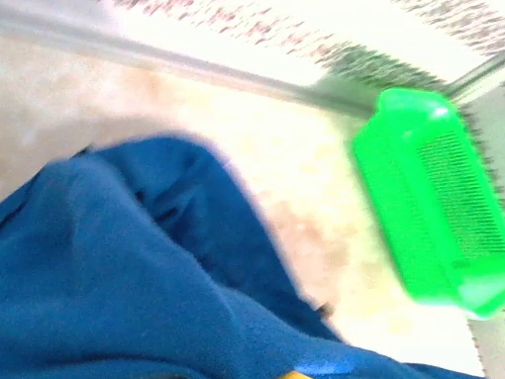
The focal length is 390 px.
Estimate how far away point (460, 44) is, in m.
0.639
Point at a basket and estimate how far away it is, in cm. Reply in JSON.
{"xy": [439, 205], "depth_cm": 76.4}
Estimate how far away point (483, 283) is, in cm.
68.0
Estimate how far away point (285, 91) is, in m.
0.624
